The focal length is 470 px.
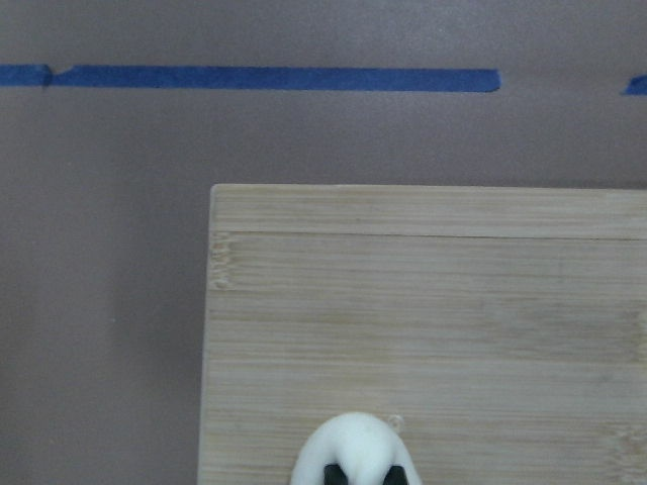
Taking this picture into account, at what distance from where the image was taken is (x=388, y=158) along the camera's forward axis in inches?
7.86

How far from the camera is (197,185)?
20.1 centimetres

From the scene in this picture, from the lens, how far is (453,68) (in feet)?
0.663

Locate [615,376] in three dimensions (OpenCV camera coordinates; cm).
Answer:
(10.8, 5.0, 17.4)

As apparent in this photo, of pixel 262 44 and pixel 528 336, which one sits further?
pixel 262 44

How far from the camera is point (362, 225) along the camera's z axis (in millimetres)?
181

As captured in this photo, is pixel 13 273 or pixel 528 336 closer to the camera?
pixel 528 336

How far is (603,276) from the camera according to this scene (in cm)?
17.7

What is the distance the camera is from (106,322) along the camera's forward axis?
19.8 cm

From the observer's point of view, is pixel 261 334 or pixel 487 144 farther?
pixel 487 144

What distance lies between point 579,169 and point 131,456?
22.3 centimetres

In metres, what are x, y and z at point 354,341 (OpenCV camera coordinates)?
(0.011, 0.038, 0.177)

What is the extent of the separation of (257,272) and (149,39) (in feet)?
0.381

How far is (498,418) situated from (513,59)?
0.148 metres

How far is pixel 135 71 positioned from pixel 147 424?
5.98 inches

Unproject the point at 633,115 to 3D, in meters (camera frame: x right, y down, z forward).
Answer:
(0.132, -0.054, 0.199)

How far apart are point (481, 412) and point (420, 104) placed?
12.7 centimetres

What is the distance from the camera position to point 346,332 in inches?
6.99

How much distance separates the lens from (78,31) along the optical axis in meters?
0.207

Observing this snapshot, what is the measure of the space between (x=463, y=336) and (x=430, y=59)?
118 millimetres

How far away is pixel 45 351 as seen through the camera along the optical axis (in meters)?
0.198
